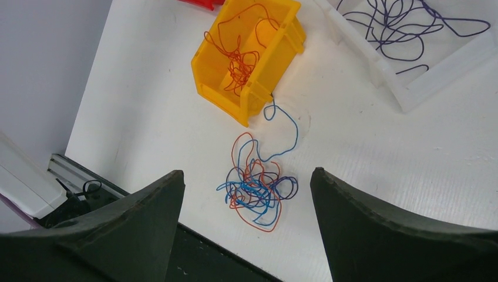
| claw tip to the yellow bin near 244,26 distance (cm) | 34.2 |
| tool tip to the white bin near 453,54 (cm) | 27.7 |
